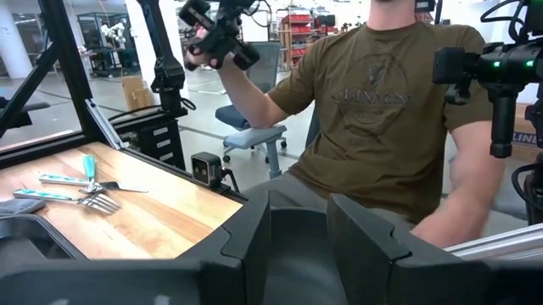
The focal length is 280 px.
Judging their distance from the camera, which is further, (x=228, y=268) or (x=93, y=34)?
(x=93, y=34)

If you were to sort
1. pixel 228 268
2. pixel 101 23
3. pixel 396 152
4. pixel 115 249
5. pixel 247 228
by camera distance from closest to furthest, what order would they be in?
pixel 228 268, pixel 247 228, pixel 115 249, pixel 396 152, pixel 101 23

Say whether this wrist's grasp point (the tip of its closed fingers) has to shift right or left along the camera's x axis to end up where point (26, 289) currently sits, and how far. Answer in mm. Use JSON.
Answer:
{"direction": "left", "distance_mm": 43}

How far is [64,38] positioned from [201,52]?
289 millimetres

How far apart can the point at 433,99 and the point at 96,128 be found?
0.739 metres

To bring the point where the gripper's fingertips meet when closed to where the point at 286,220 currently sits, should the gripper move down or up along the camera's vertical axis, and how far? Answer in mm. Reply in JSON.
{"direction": "down", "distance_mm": 59}

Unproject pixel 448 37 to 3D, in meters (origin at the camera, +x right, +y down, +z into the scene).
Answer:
(0.324, -0.219, 0.505)

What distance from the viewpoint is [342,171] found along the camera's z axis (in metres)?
0.615

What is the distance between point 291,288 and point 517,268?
0.285m

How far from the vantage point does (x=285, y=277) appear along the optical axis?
30.3 cm

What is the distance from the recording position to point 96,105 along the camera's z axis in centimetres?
63.4

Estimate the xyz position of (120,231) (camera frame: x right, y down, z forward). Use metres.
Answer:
(-0.211, 0.105, 0.373)

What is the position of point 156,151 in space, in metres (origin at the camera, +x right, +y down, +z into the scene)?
(-0.341, -0.012, 0.796)

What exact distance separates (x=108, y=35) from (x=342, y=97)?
4036mm

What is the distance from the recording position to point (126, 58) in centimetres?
368.5

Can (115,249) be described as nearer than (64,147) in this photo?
Yes

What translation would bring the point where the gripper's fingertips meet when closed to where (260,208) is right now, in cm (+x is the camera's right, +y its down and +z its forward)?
(-1.4, -0.2, -2.2)

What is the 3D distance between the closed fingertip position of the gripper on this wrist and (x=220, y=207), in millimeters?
330

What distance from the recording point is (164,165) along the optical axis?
21.83 inches

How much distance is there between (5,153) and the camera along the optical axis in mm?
550

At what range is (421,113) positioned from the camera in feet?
1.735

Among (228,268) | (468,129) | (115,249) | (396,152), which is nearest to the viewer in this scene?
(228,268)

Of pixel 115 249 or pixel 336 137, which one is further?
pixel 336 137

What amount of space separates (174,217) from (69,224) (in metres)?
0.148

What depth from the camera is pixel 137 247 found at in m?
0.345

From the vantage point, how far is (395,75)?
21.54 inches

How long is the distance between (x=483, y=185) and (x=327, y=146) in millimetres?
312
